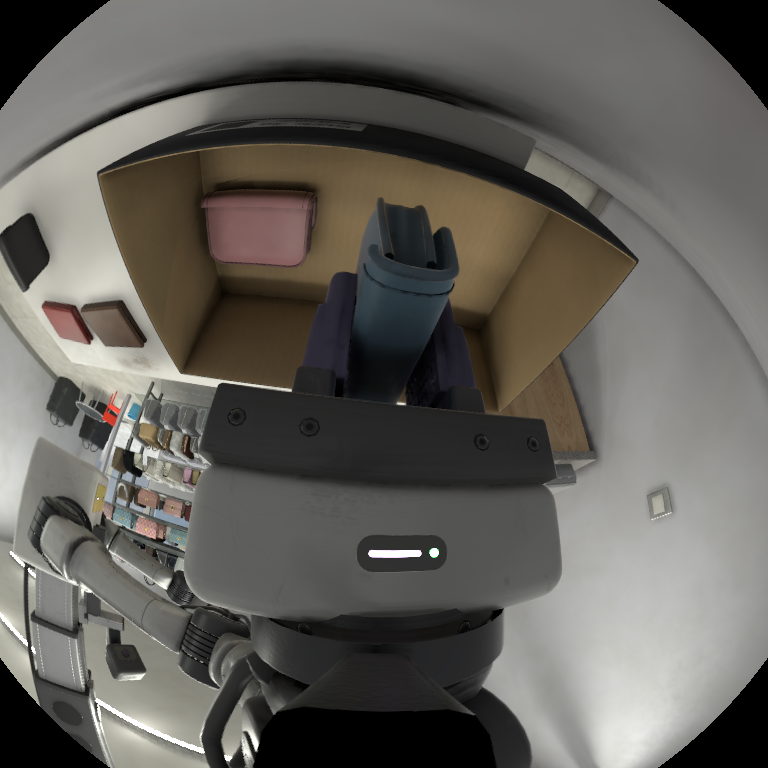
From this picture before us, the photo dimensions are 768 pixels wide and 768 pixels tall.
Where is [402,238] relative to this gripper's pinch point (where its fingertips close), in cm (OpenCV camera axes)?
(0.6, -1.6, -3.9)

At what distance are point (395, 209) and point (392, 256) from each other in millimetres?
43

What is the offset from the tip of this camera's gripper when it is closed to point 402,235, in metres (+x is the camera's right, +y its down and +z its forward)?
(0.006, -0.018, -0.039)

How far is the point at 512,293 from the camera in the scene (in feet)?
0.837

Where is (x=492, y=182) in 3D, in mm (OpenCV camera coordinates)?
(46, -85, 93)

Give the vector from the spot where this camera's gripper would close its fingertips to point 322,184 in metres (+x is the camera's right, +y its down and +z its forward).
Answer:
(-0.049, -0.127, 0.059)

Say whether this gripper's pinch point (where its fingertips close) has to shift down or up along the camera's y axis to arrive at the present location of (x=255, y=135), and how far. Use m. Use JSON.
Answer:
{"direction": "up", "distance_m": 0.077}

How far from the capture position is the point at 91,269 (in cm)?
21.4

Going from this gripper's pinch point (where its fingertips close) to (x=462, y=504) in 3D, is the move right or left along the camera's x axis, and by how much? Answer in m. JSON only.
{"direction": "right", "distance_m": 0.018}

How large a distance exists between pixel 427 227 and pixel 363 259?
0.025 meters

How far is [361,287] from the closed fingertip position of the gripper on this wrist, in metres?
0.052

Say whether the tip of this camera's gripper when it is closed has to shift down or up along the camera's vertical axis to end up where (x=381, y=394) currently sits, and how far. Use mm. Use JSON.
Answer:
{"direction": "down", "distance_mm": 37}

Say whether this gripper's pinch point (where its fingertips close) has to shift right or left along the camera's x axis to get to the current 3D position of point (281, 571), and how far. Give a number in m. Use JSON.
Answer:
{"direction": "left", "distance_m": 0.020}

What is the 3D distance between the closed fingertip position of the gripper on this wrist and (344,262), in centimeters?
15.5

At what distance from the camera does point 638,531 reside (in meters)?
0.572

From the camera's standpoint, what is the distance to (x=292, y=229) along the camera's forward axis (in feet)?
0.641

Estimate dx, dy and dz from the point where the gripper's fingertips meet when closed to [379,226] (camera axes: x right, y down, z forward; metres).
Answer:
(-0.001, -0.017, -0.047)

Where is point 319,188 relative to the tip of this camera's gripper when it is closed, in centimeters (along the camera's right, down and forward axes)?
(-5.2, -12.5, 6.2)

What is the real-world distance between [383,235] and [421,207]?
1.43 inches

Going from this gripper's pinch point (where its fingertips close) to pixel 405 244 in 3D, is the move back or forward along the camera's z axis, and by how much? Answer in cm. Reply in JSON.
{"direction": "back", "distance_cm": 4.0}
